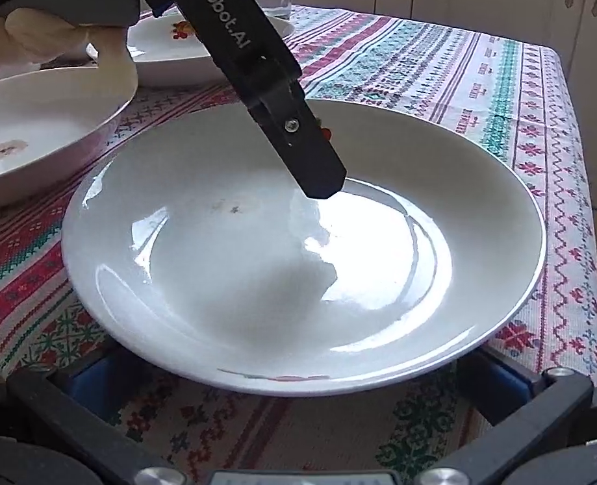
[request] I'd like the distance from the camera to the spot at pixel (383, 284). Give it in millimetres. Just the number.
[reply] 167
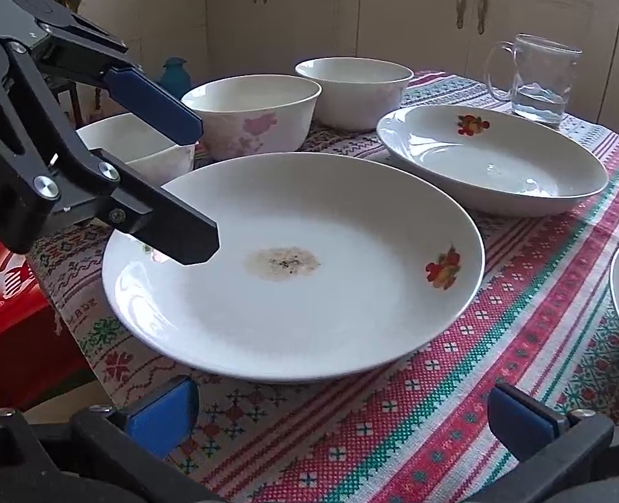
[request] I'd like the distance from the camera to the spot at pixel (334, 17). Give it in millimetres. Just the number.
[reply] 1286
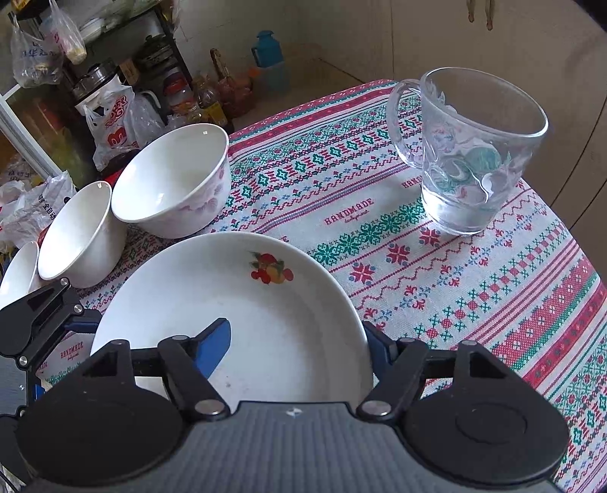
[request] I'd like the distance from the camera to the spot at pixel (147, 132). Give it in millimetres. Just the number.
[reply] 990
